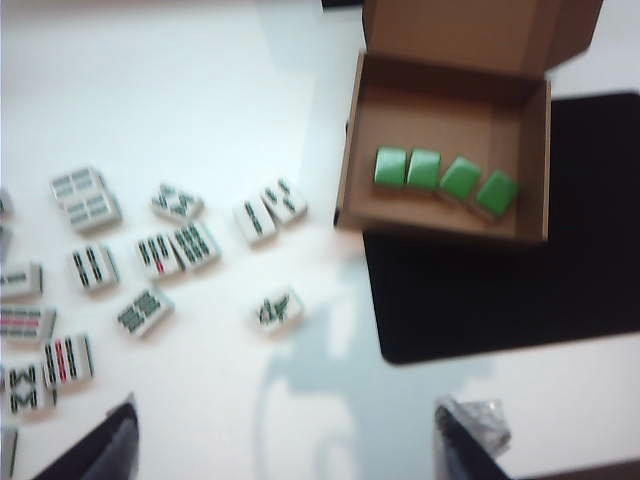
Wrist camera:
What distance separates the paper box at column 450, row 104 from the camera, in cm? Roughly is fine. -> around 53 cm
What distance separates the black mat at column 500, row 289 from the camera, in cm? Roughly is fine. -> around 48 cm
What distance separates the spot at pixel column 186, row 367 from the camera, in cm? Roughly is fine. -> around 44 cm
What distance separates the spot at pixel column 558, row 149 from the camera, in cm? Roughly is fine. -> around 53 cm
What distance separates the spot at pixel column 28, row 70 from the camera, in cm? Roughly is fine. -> around 53 cm
